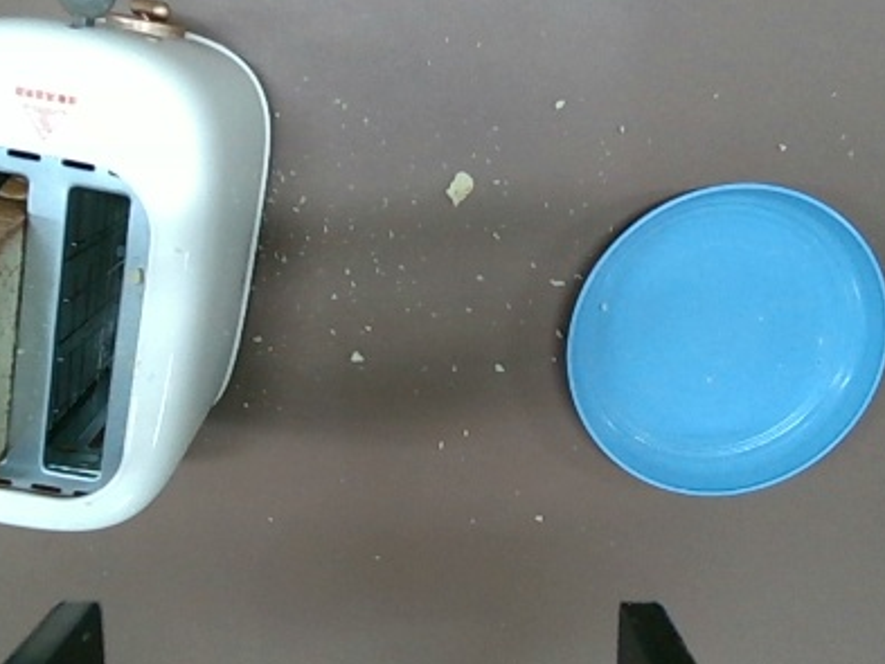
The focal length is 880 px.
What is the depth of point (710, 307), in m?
0.539
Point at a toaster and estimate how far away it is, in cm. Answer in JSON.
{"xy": [124, 122], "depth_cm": 34.3}
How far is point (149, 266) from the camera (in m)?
0.358
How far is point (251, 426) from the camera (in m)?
0.553
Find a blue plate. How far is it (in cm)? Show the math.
Location: (730, 336)
Edge pixels: (729, 185), (729, 494)
Span in the image = 494 − 185 = 309 px
Actual span ≈ 19.7 cm
Distance = focal length × actual span / span in the image = 880 × 19.7 / 309 = 56.1 cm
